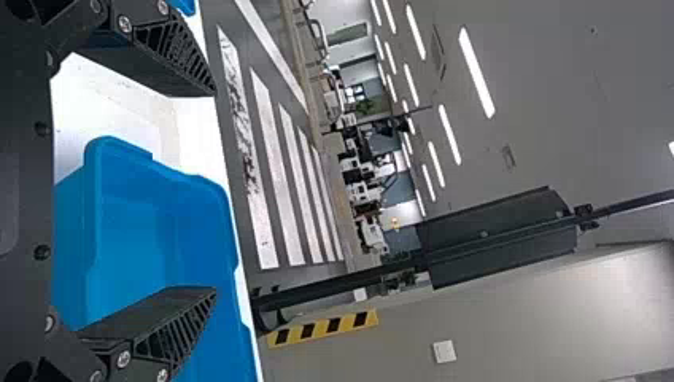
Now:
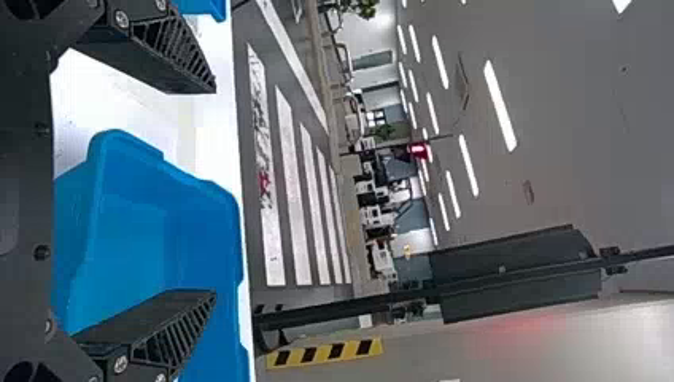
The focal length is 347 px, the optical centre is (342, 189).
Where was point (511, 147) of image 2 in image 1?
[489, 114]
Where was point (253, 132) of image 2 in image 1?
[232, 118]
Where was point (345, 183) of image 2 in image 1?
[330, 162]
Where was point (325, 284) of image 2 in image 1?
[317, 262]
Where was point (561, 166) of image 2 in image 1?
[538, 129]
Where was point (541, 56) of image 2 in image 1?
[514, 21]
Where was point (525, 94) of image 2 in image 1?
[500, 60]
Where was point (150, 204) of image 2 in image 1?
[143, 202]
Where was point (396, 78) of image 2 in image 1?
[373, 51]
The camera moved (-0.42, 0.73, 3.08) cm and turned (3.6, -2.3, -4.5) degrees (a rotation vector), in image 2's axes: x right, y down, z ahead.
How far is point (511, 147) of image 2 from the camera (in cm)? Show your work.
Same point in image 1: (489, 114)
Lens distortion: small
With the camera's turn undone = (489, 114) rotated by (-3.6, 2.3, 4.5) degrees = (509, 148)
Disparity in x = 509 − 511 = -2 px, too small to triangulate
Estimated depth ≈ 436.3 cm
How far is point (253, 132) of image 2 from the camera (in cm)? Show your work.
Same point in image 1: (232, 118)
Lens distortion: small
With the camera's turn undone = (232, 118) rotated by (-3.6, 2.3, 4.5) degrees = (253, 133)
Disparity in y = 133 − 132 = 1 px, too small to triangulate
Estimated depth ≈ 296.5 cm
